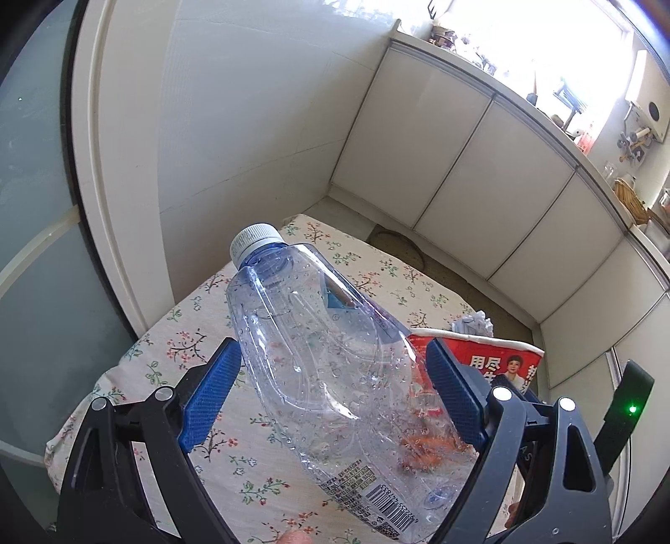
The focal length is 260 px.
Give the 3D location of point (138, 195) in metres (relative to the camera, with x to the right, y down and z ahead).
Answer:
(-0.175, -0.070, 0.173)

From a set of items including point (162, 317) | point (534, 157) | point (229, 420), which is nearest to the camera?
point (229, 420)

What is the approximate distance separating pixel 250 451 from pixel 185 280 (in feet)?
1.371

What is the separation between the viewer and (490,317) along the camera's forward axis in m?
0.954

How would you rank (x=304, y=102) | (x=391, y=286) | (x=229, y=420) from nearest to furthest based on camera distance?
(x=229, y=420)
(x=391, y=286)
(x=304, y=102)

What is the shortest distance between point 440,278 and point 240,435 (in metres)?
0.951

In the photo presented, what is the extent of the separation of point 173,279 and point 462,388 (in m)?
0.544

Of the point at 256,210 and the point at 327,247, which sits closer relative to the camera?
the point at 327,247

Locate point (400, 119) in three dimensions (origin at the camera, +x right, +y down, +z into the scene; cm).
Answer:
(22.9, -54.5, 77.4)

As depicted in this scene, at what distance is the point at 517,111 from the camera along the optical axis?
0.566 meters

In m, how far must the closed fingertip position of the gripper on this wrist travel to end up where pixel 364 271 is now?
0.331

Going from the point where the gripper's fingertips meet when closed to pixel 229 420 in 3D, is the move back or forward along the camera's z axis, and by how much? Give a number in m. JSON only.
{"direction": "forward", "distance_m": 0.103}

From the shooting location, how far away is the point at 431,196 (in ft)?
2.935

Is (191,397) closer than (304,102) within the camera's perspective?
Yes

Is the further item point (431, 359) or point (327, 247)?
point (327, 247)

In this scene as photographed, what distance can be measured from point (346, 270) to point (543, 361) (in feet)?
3.442

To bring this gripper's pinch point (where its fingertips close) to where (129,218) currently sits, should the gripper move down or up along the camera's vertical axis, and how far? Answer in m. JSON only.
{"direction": "up", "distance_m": 0.085}

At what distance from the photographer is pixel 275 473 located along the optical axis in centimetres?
21.0

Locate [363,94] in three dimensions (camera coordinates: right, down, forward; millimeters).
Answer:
(102, -637, 756)

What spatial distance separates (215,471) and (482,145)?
3.394 ft

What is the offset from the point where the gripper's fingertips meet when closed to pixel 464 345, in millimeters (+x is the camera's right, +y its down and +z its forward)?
(127, 35, 93)

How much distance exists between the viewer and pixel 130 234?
7.30 inches

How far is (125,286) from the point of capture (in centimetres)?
20.4

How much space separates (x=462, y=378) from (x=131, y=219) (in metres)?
0.266

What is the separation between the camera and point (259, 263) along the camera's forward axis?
0.425 ft

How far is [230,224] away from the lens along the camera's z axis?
1.862 feet

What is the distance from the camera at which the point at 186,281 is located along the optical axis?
51.4cm
